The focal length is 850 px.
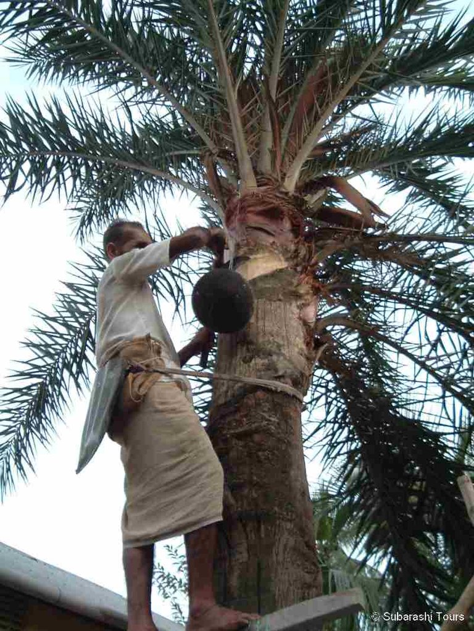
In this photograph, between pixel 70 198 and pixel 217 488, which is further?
pixel 70 198

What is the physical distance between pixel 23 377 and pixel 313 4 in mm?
3067

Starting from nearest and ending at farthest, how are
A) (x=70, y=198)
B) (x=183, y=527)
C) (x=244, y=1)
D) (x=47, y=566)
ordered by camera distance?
(x=183, y=527) → (x=47, y=566) → (x=244, y=1) → (x=70, y=198)

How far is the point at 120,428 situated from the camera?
3.10m

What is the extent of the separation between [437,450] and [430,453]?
0.06 metres

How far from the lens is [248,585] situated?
276cm

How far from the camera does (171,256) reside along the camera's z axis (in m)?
3.29

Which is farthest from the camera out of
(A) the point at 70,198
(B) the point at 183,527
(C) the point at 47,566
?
(A) the point at 70,198

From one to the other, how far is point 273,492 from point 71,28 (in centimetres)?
353

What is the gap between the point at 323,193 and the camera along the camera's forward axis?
4867mm

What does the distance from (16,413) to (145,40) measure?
104 inches

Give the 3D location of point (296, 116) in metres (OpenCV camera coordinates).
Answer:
(0.37, -1.22, 5.21)

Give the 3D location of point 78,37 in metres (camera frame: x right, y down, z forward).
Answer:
(-1.01, -1.78, 5.41)

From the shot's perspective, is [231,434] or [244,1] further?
[244,1]

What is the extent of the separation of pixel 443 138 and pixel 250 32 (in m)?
1.49

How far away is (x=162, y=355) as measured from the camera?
10.7 ft

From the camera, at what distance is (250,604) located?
8.93ft

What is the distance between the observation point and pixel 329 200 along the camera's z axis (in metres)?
6.53

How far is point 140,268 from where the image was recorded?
3.36 meters

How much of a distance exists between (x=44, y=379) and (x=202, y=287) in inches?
115

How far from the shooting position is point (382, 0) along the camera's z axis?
4992mm

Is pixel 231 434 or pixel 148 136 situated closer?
pixel 231 434

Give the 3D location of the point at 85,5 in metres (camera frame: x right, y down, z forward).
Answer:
(-0.93, -1.89, 5.17)
